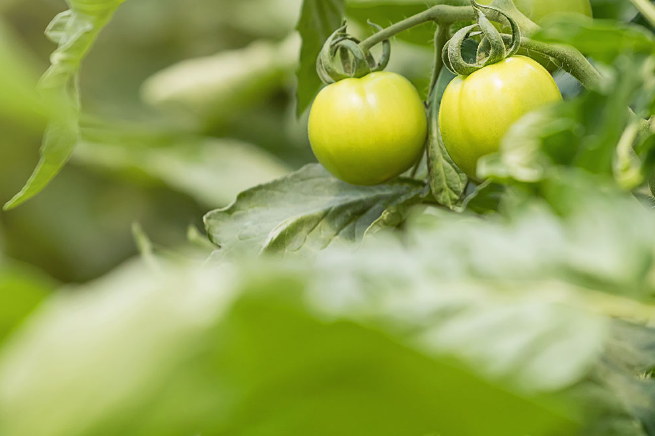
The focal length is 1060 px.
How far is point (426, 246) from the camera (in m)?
0.350
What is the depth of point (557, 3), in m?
0.520
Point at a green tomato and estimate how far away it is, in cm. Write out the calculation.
Location: (490, 106)
Opposite edges: (445, 145), (540, 65)
Size in pixels = sqrt((540 - 445)**2 + (145 - 65)**2) = 124 px
Physical size ~ 5.4 cm
Distance from the camera = focal length * physical size / size in pixels = 1060 * 5.4 / 124 = 46.2 cm
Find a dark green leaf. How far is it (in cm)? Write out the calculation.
Location: (304, 213)
Opposite edges: (208, 231), (423, 190)
Size in pixels = sqrt((423 - 208)**2 + (231 - 190)**2) = 219 px
Physical size ~ 11.3 cm
Distance from the camera = focal length * physical size / size in pixels = 1060 * 11.3 / 219 = 54.7 cm
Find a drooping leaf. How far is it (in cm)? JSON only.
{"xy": [98, 16], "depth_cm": 47.3}
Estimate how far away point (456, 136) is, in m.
0.478
